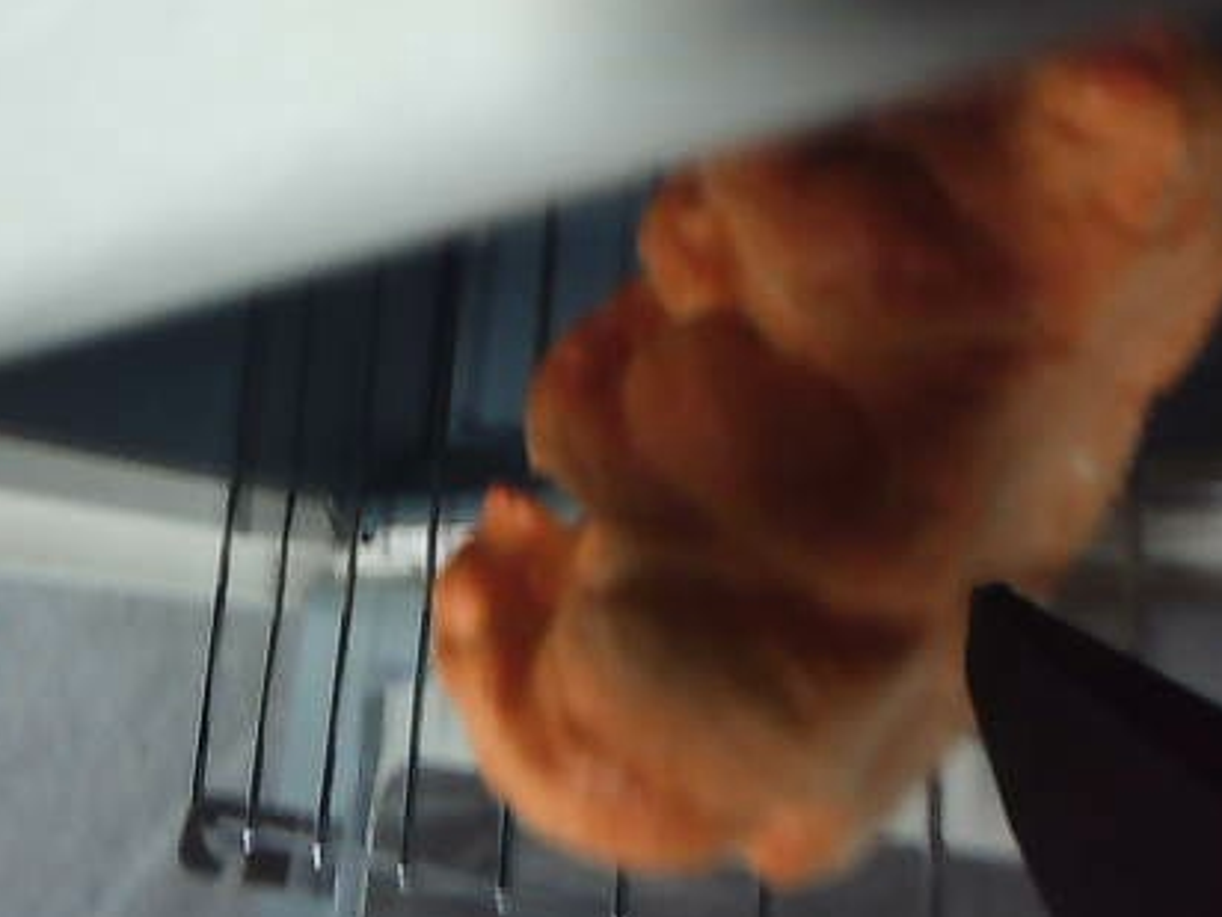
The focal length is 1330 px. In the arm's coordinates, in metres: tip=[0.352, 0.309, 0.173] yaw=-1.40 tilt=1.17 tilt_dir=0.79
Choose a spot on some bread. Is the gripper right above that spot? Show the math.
Bread: pixel (897, 339)
Spot straight below the gripper: (609, 660)
Offset right in the image ≈ 0.033 m
Offset up in the image ≈ 0.025 m
Image right, in the arm's axes = (cos(yaw), sin(yaw)) = (cos(-1.40), sin(-1.40)) = (0.170, -0.985)
Image up, in the arm's axes = (-sin(yaw), cos(yaw)) = (0.985, 0.170)
Move = offset right · image right + offset up · image up = 0.033 · (0.170, -0.985) + 0.025 · (0.985, 0.170) = (0.030, -0.028) m
Target = tip + move = (0.352, 0.309) + (0.030, -0.028) = (0.382, 0.281) m
Distance to move = √(0.030² + (-0.028)²) = 0.041 m
Lined up (within 0.02 m)? 0.041 ≥ 0.02, so no
